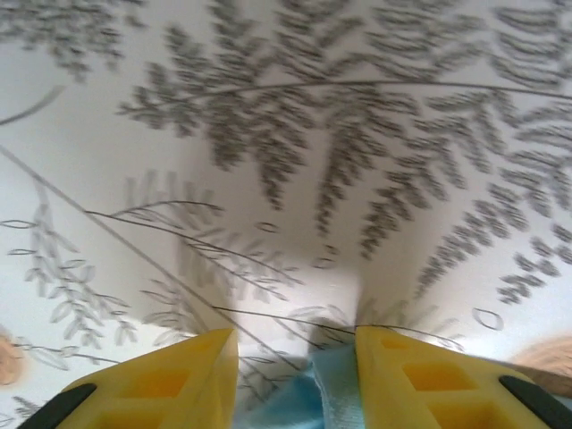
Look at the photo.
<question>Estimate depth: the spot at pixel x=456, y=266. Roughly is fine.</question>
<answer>Around 9 cm</answer>
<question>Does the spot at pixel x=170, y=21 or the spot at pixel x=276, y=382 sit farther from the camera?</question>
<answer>The spot at pixel x=276, y=382</answer>
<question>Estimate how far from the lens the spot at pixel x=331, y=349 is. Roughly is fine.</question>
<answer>Around 10 cm</answer>
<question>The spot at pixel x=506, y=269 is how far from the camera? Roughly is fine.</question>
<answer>Around 9 cm</answer>
